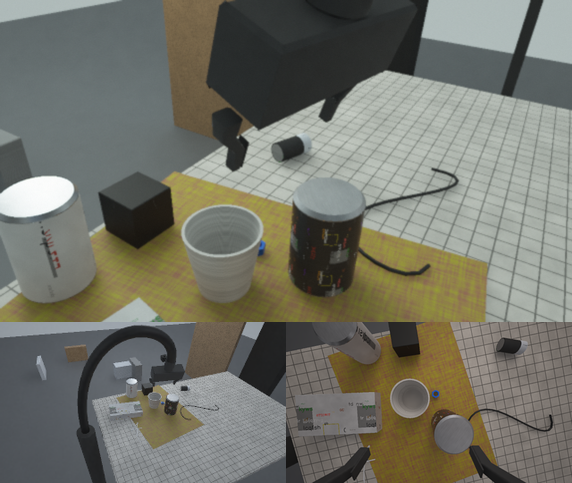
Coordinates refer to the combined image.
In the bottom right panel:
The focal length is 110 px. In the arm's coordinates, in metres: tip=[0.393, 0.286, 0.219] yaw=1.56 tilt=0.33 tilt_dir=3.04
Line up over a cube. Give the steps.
Cube: pixel (404, 338)
Going straight down, the gripper lands at: (423, 417)
Error right in the image ~ -0.036 m
Error up in the image ~ 0.184 m
Image right, in the arm's axes = (cos(yaw), sin(yaw)) = (cos(1.56), sin(1.56)) = (0.011, 1.000)
Image up, in the arm's axes = (-sin(yaw), cos(yaw)) = (-1.000, 0.011)
Move = error right * image right + error up * image up = -0.036 * (0.011, 1.000) + 0.184 * (-1.000, 0.011) = (-0.184, -0.034) m
Target = tip + move = (0.393, 0.286) + (-0.184, -0.034) = (0.209, 0.252) m
Distance to move = sqrt((-0.184)**2 + (-0.034)**2) = 0.187 m
Lined up already (within 0.02 m)? 0.187 >= 0.02, so no
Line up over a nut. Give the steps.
Nut: pixel (438, 393)
Going straight down, the gripper lands at: (423, 417)
Error right in the image ~ 0.042 m
Error up in the image ~ 0.065 m
Image right, in the arm's axes = (cos(yaw), sin(yaw)) = (cos(1.56), sin(1.56)) = (0.011, 1.000)
Image up, in the arm's axes = (-sin(yaw), cos(yaw)) = (-1.000, 0.011)
Move = error right * image right + error up * image up = 0.042 * (0.011, 1.000) + 0.065 * (-1.000, 0.011) = (-0.065, 0.043) m
Target = tip + move = (0.393, 0.286) + (-0.065, 0.043) = (0.328, 0.329) m
Distance to move = sqrt((-0.065)**2 + 0.043**2) = 0.078 m
Lined up already (within 0.02 m)? 0.078 >= 0.02, so no
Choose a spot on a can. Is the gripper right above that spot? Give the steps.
Can: pixel (451, 431)
Going straight down, the gripper lands at: (423, 417)
Error right in the image ~ 0.054 m
Error up in the image ~ -0.006 m
Image right, in the arm's axes = (cos(yaw), sin(yaw)) = (cos(1.56), sin(1.56)) = (0.011, 1.000)
Image up, in the arm's axes = (-sin(yaw), cos(yaw)) = (-1.000, 0.011)
Move = error right * image right + error up * image up = 0.054 * (0.011, 1.000) + (-0.006) * (-1.000, 0.011) = (0.007, 0.054) m
Target = tip + move = (0.393, 0.286) + (0.007, 0.054) = (0.400, 0.340) m
Distance to move = sqrt(0.007**2 + 0.054**2) = 0.054 m
Lined up (within 0.02 m)? 0.054 >= 0.02, so no
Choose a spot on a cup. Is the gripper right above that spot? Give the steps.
Cup: pixel (410, 398)
Going straight down, the gripper lands at: (423, 417)
Error right in the image ~ -0.035 m
Error up in the image ~ 0.055 m
Image right, in the arm's axes = (cos(yaw), sin(yaw)) = (cos(1.56), sin(1.56)) = (0.011, 1.000)
Image up, in the arm's axes = (-sin(yaw), cos(yaw)) = (-1.000, 0.011)
Move = error right * image right + error up * image up = -0.035 * (0.011, 1.000) + 0.055 * (-1.000, 0.011) = (-0.055, -0.034) m
Target = tip + move = (0.393, 0.286) + (-0.055, -0.034) = (0.338, 0.252) m
Distance to move = sqrt((-0.055)**2 + (-0.034)**2) = 0.065 m
Lined up (within 0.02 m)? 0.065 >= 0.02, so no
